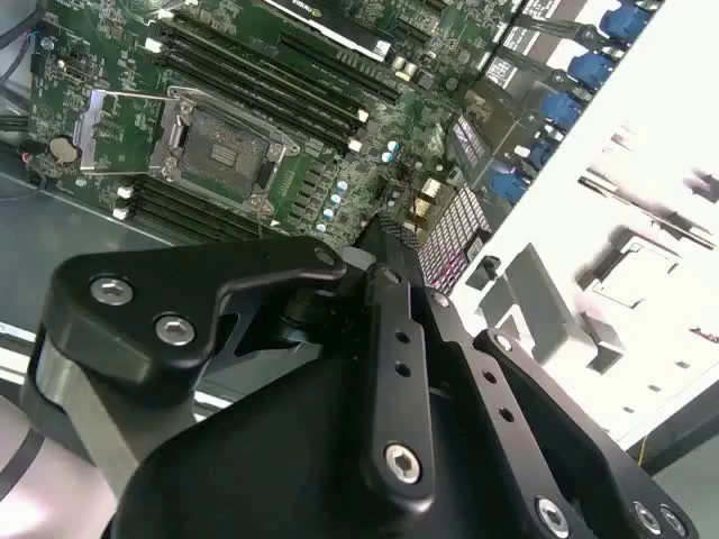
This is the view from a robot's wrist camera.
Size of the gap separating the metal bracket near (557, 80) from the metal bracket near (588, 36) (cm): 1.2
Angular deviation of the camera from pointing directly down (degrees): 33
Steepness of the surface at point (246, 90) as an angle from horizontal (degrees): 2
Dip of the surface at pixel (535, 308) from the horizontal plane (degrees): 81
